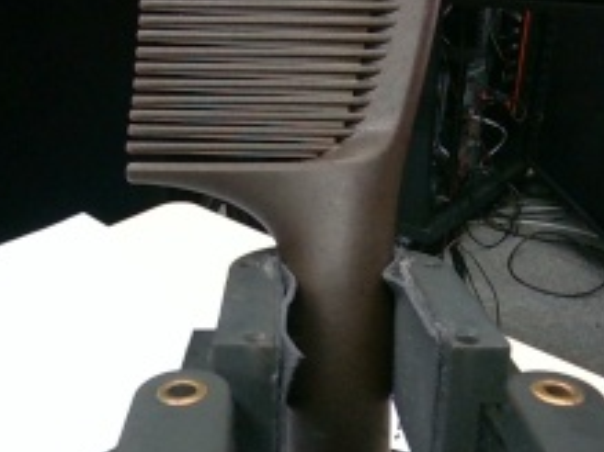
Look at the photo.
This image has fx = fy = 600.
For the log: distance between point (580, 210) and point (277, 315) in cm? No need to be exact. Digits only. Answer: 179
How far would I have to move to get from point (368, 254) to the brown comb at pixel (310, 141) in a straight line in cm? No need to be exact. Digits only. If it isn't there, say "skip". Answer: 2
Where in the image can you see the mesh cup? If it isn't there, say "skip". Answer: skip
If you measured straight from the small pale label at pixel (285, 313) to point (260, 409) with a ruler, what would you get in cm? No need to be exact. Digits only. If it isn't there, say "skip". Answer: skip
